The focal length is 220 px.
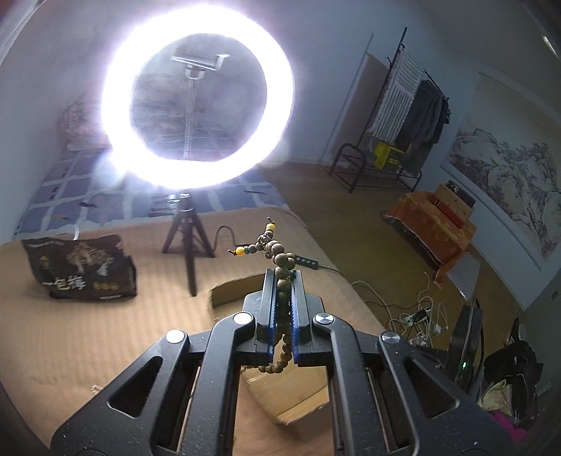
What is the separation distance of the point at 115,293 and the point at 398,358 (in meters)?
0.430

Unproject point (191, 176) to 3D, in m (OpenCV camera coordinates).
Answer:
(-0.131, -0.066, 0.292)

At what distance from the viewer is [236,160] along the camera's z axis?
298 mm

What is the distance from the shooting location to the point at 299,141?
1902mm

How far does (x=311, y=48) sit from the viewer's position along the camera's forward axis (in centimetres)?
128.8

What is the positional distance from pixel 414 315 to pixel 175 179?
1.100 metres

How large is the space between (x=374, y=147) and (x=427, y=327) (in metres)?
1.766

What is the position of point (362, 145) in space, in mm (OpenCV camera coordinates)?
(886, -843, 2163)

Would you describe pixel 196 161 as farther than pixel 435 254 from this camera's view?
No

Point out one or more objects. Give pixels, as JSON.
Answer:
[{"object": "long brown wooden bead strand", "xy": [281, 260]}]

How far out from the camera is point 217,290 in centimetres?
35.4

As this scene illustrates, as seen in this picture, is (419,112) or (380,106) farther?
(419,112)

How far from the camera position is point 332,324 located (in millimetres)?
75

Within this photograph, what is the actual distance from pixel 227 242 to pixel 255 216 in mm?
146

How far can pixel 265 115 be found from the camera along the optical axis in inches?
10.37

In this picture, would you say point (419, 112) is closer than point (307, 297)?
No

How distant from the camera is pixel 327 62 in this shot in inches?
56.25

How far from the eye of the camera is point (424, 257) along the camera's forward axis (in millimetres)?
1396
